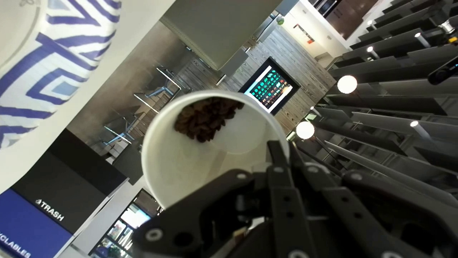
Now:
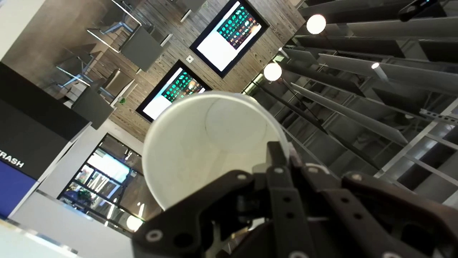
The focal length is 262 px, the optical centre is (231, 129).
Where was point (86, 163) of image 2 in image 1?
[119, 219]
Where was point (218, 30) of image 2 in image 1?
[251, 91]
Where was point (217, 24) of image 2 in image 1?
[250, 86]
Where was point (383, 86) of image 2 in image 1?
[426, 145]
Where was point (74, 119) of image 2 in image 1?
[114, 175]
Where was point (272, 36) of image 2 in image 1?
[303, 96]
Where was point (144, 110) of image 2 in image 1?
hidden
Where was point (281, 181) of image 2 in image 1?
on the gripper
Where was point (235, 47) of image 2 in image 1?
[267, 106]
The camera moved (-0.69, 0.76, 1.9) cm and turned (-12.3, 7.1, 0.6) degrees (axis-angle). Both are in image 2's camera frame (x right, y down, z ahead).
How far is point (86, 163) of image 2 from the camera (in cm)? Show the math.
Match in image 1: (119, 219)
Lens distortion: small
Without the rotation = (119, 219) rotated by (12.3, -7.1, -0.6) degrees = (86, 164)
Disparity in y = 164 - 163 = 1 px, too small to triangulate
Depth by eye ≈ 399.3 cm
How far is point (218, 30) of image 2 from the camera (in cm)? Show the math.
Match in image 1: (251, 91)
Lens distortion: small
Without the rotation = (251, 91) rotated by (12.3, -7.1, -0.6) degrees = (218, 31)
Disparity in y = 31 - 30 = 1 px, too small to triangulate
Depth by eye ≈ 445.5 cm
